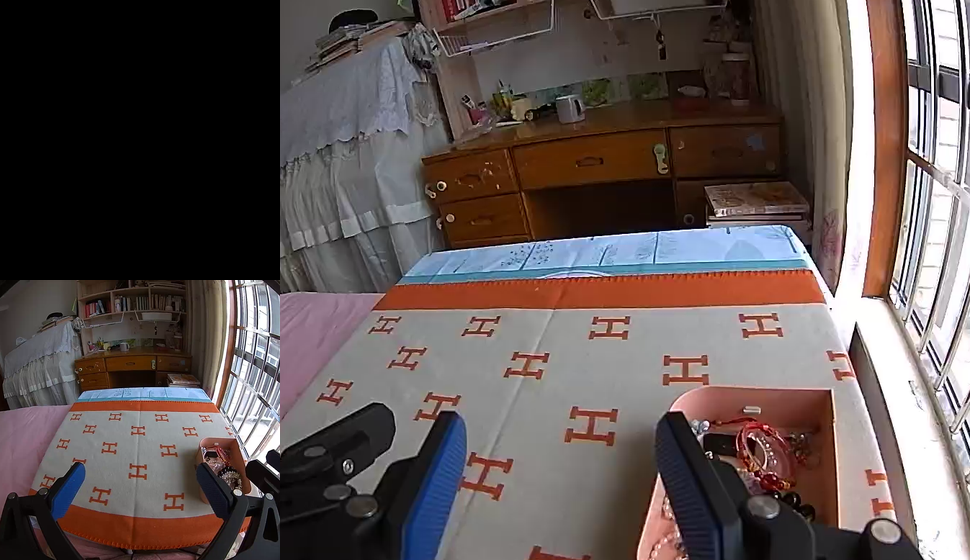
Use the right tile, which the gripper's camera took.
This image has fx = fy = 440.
extra depth of the surface at <844, 285> over the surface at <740, 445> (inches) = 23
the surface at <904, 177> vs the pink tray at <826, 408> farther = surface at <904, 177>
dist the pink tray at <826, 408> to the surface at <610, 509> (inches) = 8
the surface at <731, 200> camera range (inches) = 42
the surface at <437, 178> distance from viewpoint (inches) = 56
camera-to-surface at <610, 509> distance (inches) = 12
measured depth of the surface at <792, 290> (inches) = 21
